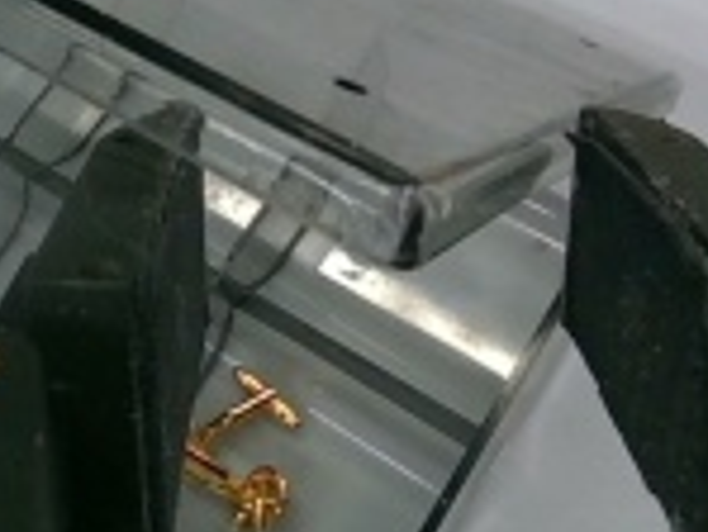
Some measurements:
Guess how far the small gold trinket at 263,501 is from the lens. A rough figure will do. 21 centimeters
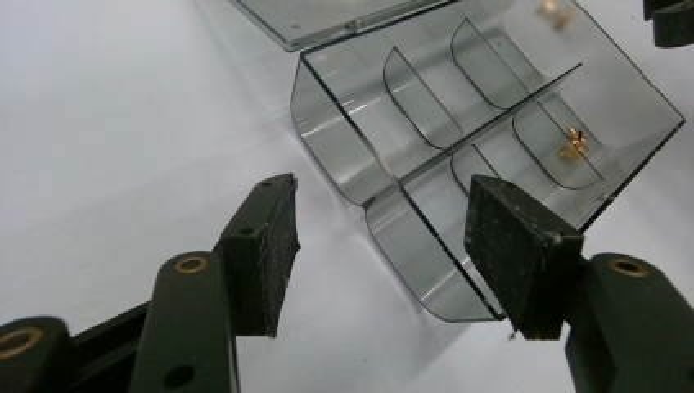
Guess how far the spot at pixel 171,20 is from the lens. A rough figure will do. 18 centimeters
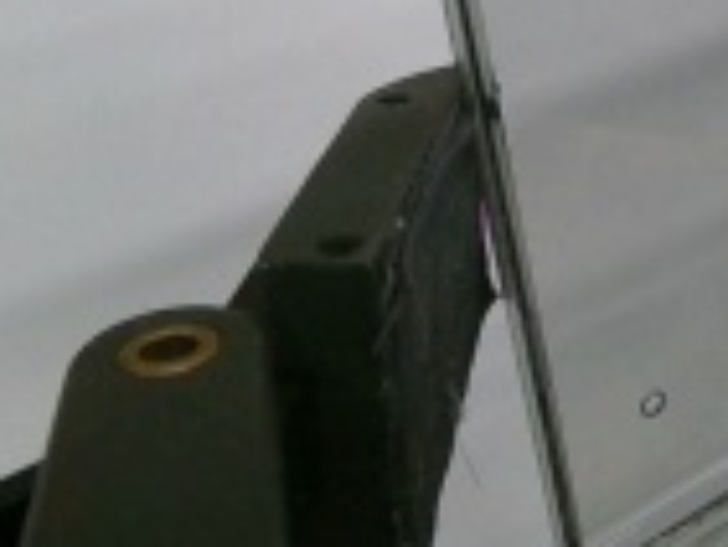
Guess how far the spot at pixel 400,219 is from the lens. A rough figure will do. 8 centimeters
